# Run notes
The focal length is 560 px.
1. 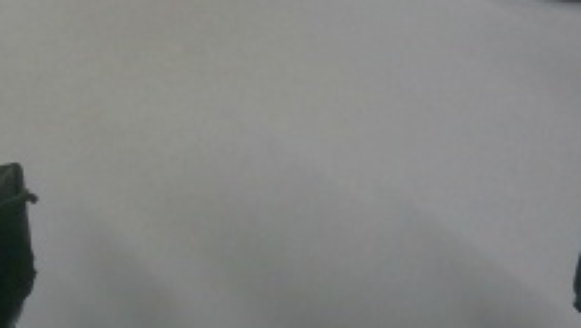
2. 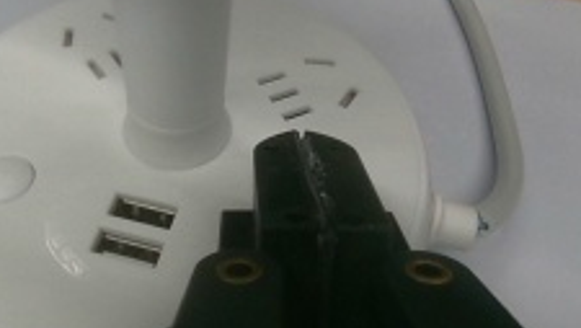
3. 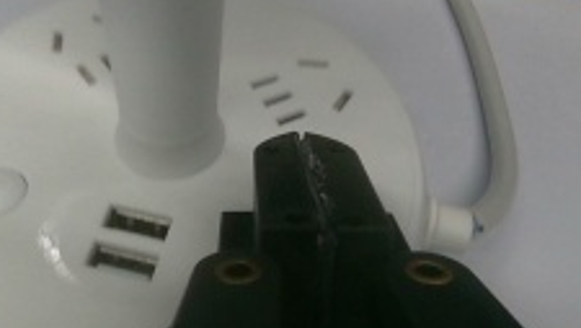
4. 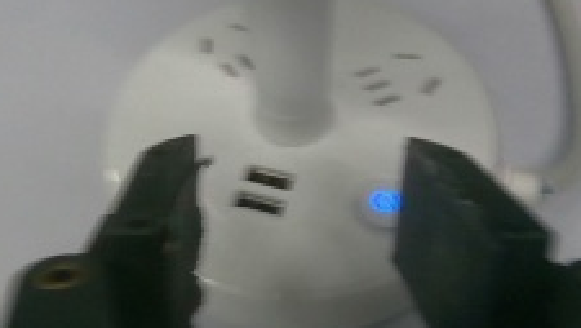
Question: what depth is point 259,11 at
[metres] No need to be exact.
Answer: 0.13 m

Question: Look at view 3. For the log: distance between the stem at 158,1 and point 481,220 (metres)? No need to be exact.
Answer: 0.09 m

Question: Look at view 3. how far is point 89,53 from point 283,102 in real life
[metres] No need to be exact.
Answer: 0.05 m

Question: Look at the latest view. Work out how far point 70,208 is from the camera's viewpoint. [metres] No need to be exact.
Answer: 0.19 m

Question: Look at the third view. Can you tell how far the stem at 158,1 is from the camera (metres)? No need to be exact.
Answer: 0.09 m

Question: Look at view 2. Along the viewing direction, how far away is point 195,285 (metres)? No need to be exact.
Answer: 0.07 m

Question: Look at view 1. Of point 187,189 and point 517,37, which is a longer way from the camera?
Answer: point 517,37

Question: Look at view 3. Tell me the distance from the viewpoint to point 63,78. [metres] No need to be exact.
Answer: 0.13 m

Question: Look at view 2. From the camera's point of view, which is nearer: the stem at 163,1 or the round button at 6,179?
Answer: the stem

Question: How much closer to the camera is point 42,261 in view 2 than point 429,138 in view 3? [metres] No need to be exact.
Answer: 0.07 m

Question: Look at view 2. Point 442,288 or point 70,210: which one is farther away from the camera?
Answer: point 70,210

